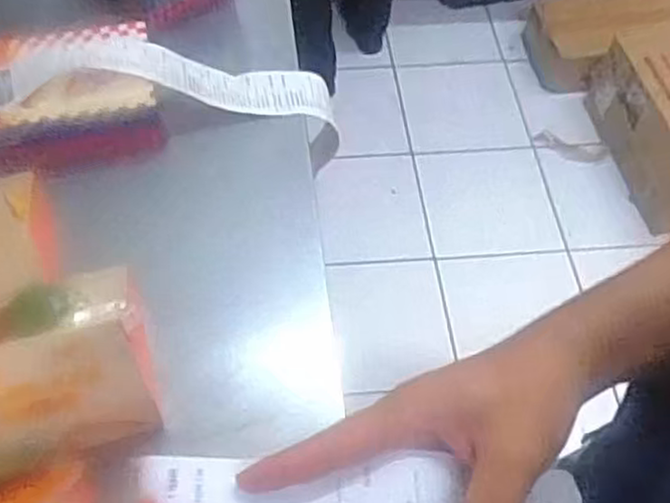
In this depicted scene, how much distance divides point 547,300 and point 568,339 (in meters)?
1.324

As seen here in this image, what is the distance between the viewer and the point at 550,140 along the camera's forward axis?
5.837ft

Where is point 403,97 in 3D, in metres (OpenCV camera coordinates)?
(0.169, -0.382, 1.795)

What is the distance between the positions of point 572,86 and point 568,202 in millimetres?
361

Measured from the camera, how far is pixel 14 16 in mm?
784

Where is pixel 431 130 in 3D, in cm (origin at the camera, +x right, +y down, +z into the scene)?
(23.4, -29.5, 176.5)

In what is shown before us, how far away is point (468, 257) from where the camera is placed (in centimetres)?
157.3

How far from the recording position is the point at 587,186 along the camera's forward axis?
1697 millimetres

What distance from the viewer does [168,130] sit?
2.031ft

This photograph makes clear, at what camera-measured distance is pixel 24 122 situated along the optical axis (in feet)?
1.853

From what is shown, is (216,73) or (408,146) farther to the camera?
(408,146)

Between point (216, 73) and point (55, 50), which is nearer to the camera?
point (55, 50)

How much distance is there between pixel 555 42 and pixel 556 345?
1.706 m

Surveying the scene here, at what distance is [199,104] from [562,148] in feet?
4.364

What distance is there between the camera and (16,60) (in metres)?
0.592

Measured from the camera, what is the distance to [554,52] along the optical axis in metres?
1.864

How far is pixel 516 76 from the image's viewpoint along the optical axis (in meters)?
1.859

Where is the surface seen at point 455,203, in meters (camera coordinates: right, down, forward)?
(0.273, -0.109, 1.651)

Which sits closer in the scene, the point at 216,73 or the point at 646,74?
the point at 216,73

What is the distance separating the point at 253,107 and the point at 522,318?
107.6 centimetres

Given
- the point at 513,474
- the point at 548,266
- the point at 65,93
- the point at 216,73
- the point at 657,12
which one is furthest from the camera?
the point at 657,12

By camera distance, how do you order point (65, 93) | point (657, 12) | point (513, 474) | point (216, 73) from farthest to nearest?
point (657, 12) > point (216, 73) > point (65, 93) > point (513, 474)
